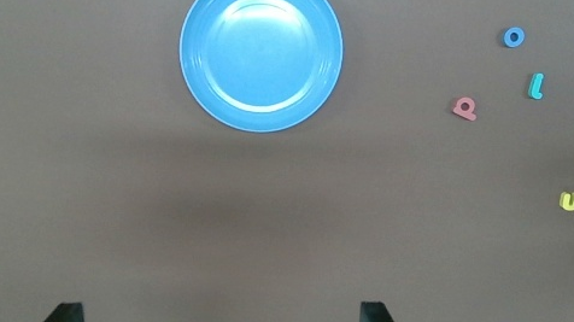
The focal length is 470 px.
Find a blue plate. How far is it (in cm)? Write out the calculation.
Position in the image: (262, 45)
Opposite edges: (180, 50), (341, 50)
Apparent size = 341 - 180 = 161 px
True size ≈ 19.6 cm
Distance from the camera = focal length · true size / apparent size = 470 · 19.6 / 161 = 57.2 cm
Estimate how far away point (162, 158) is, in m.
0.616
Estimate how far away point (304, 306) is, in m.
0.661
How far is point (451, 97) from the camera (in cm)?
60.4
